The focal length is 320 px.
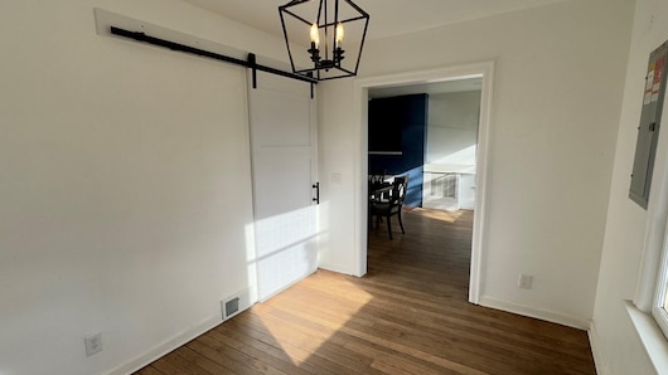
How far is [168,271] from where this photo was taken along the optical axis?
230cm

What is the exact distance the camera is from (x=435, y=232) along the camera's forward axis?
5.29m

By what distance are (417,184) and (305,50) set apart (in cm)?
461

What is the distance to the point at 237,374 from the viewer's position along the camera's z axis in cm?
207

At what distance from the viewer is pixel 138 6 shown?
205cm

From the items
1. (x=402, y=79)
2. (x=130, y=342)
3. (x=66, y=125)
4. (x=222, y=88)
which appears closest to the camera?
(x=66, y=125)

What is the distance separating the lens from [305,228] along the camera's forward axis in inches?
139

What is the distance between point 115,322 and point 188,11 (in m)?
2.14

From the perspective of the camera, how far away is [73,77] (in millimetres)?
1788

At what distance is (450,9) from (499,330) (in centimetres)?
252

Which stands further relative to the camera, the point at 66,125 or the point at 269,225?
the point at 269,225

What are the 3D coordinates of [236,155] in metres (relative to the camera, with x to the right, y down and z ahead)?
(-0.81, -0.27, 2.72)

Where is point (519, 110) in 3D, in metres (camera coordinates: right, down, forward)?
(1.48, -0.61, 2.53)

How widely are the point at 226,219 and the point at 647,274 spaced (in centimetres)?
263

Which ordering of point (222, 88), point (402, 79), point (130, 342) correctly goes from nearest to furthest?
point (130, 342), point (222, 88), point (402, 79)

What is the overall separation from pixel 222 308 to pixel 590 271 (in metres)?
2.95

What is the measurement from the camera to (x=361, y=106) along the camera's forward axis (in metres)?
3.30

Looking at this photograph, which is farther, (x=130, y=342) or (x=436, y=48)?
(x=436, y=48)

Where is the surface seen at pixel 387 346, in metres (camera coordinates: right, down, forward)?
(0.40, 1.18, 2.32)

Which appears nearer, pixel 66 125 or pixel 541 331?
pixel 66 125

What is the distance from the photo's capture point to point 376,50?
10.3 feet

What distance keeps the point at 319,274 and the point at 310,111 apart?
1.83m

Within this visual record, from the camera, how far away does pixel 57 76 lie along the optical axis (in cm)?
173
